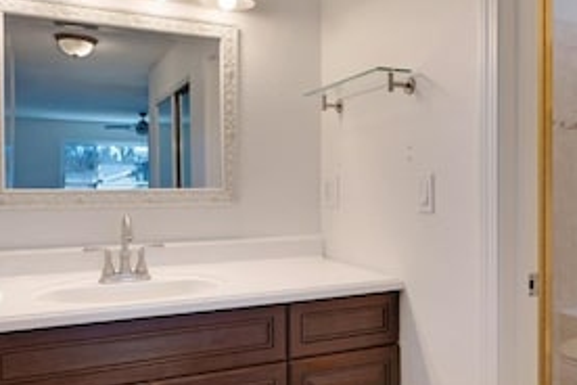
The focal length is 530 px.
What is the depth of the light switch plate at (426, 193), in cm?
154.7
